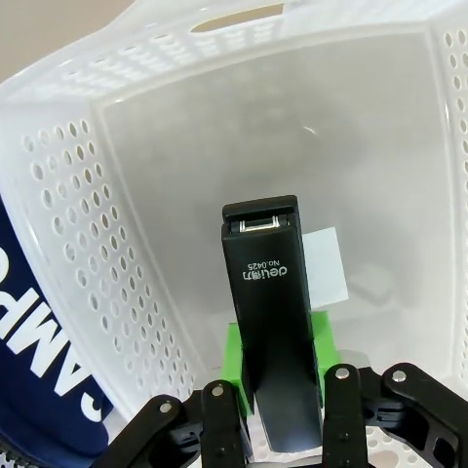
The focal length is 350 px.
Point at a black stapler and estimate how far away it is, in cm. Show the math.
Location: (273, 322)
Opposite edges: (240, 330), (311, 321)
Apparent size = sqrt((311 - 240)^2 + (330 - 321)^2) = 72 px
Real size ≈ 2.7 cm
Depth = focal length * real size / apparent size = 350 * 2.7 / 72 = 13.1 cm
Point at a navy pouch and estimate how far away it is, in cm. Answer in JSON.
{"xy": [13, 351], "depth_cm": 15.5}
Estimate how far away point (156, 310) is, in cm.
19.6
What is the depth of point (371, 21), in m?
0.145
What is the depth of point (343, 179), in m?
0.190
